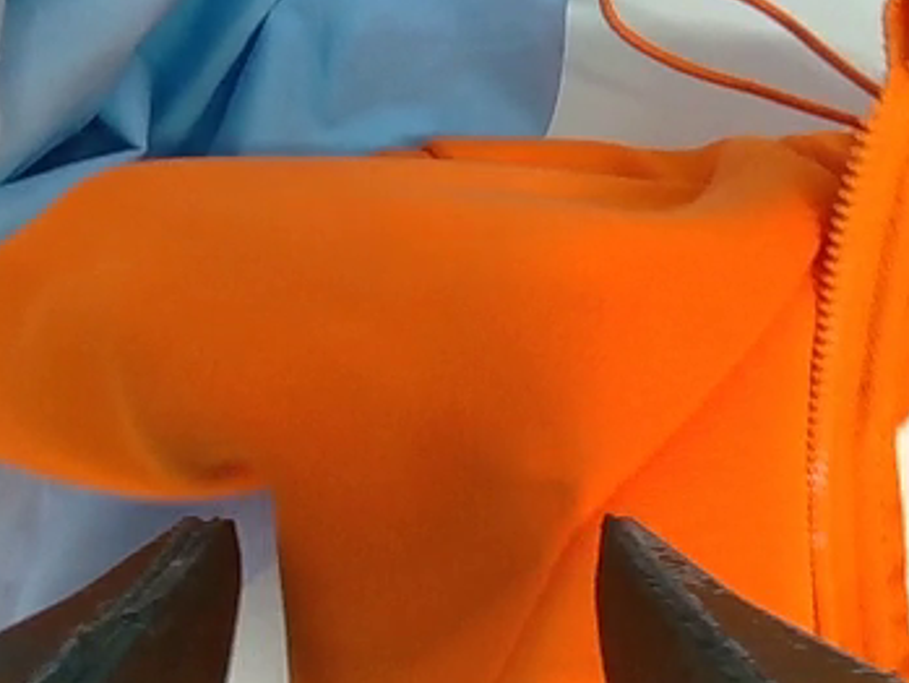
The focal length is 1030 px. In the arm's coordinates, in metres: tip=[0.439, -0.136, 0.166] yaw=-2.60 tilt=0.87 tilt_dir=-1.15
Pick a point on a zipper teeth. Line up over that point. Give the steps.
Zipper teeth: at (834, 272)
Spot straight below the gripper: (406, 533)
Gap right in the picture ≈ 0.072 m
Gap up in the picture ≈ 0.042 m
Picture right, in the arm's axes = (cos(yaw), sin(yaw)) = (cos(-2.60), sin(-2.60)) = (-0.857, -0.516)
Picture up, in the arm's axes = (-sin(yaw), cos(yaw)) = (0.516, -0.857)
Move = gap right × picture right + gap up × picture up = 0.072 × (-0.857, -0.516) + 0.042 × (0.516, -0.857) = (-0.040, -0.073) m
New position = tip + move = (0.439, -0.136) + (-0.040, -0.073) = (0.399, -0.209) m
Length of the move = √((-0.040)² + (-0.073)²) = 0.083 m
Already lined up (within 0.02 m)? 0.083 ≥ 0.02, so no
